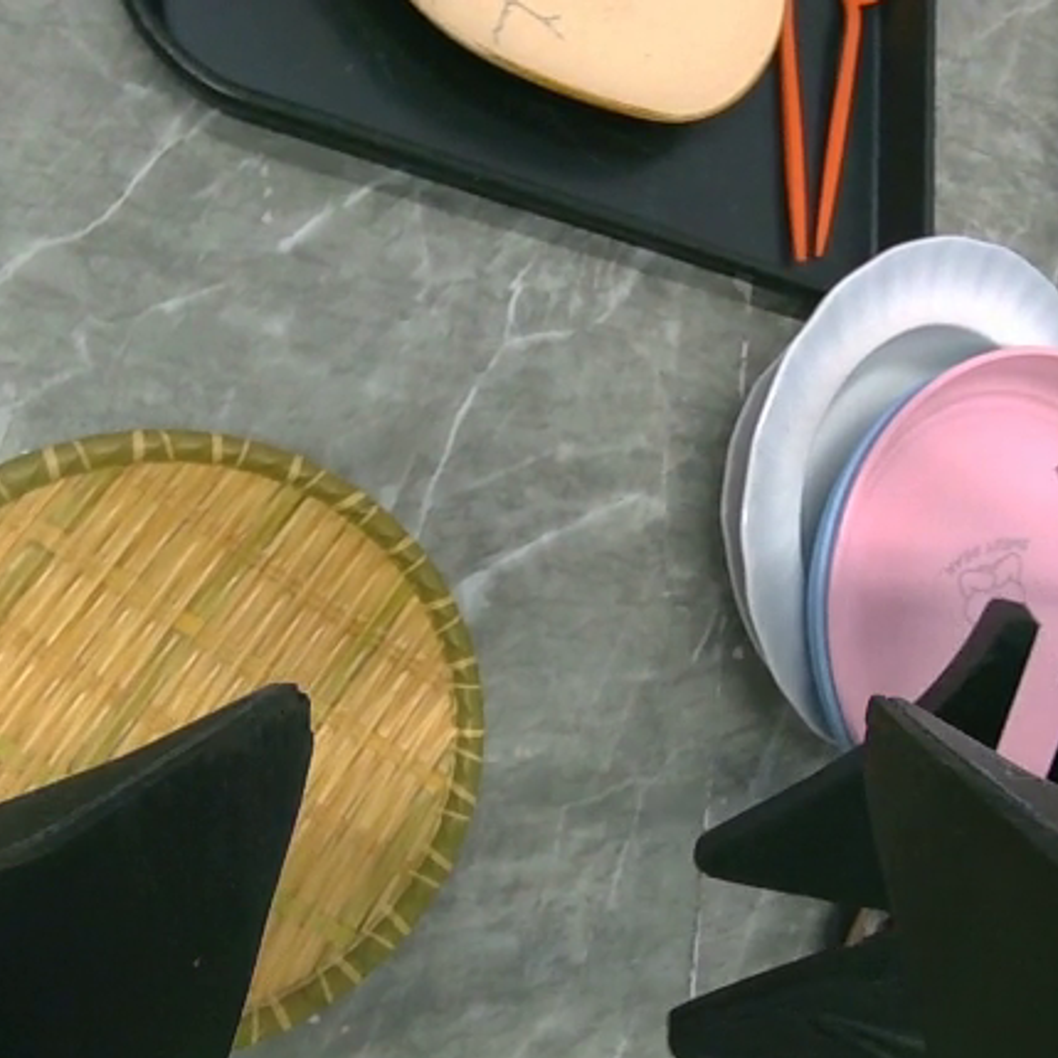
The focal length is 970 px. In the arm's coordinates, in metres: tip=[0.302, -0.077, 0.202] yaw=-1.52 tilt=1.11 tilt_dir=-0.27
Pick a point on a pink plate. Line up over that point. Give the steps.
Pink plate: pixel (958, 519)
Spot straight below the gripper: (288, 714)
Gap right in the image ≈ 0.237 m
Gap up in the image ≈ 0.081 m
Image right, in the arm's axes = (cos(yaw), sin(yaw)) = (cos(-1.52), sin(-1.52)) = (0.051, -0.999)
Image up, in the arm's axes = (-sin(yaw), cos(yaw)) = (0.999, 0.051)
Move = gap right × image right + gap up × image up = 0.237 × (0.051, -0.999) + 0.081 × (0.999, 0.051) = (0.093, -0.233) m
New position = tip + move = (0.302, -0.077) + (0.093, -0.233) = (0.395, -0.310) m
Distance to move = √(0.093² + (-0.233)²) = 0.251 m
Lined up before moving (within 0.02 m)? 0.251 ≥ 0.02, so no
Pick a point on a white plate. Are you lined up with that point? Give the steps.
White plate: pixel (935, 302)
Spot straight below the gripper: (288, 714)
Gap right in the image ≈ 0.210 m
Gap up in the image ≈ 0.160 m
Image right, in the arm's axes = (cos(yaw), sin(yaw)) = (cos(-1.52), sin(-1.52)) = (0.051, -0.999)
Image up, in the arm's axes = (-sin(yaw), cos(yaw)) = (0.999, 0.051)
Move = gap right × image right + gap up × image up = 0.210 × (0.051, -0.999) + 0.160 × (0.999, 0.051) = (0.171, -0.202) m
New position = tip + move = (0.302, -0.077) + (0.171, -0.202) = (0.473, -0.279) m
Distance to move = √(0.171² + (-0.202)²) = 0.265 m
Lined up (within 0.02 m)? 0.265 ≥ 0.02, so no
